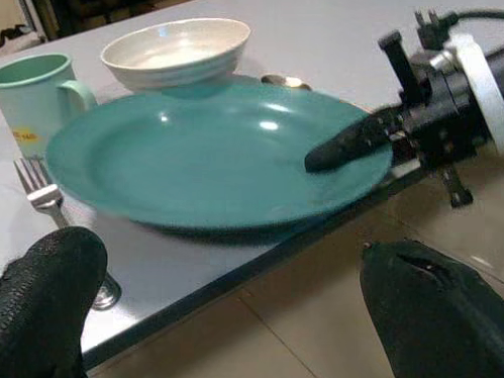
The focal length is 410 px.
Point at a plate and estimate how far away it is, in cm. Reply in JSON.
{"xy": [192, 156], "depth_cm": 34.6}
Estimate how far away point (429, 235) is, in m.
1.045
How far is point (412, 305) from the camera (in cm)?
7.8
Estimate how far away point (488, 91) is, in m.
0.215
